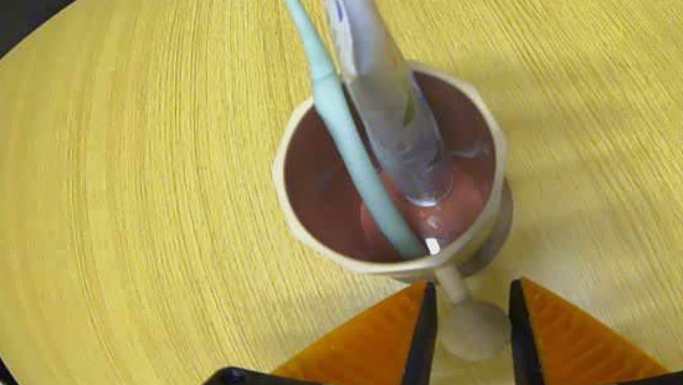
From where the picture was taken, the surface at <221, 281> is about 25.9 centimetres away.
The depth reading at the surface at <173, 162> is 28.8 centimetres.
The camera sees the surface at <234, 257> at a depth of 25.8 centimetres.
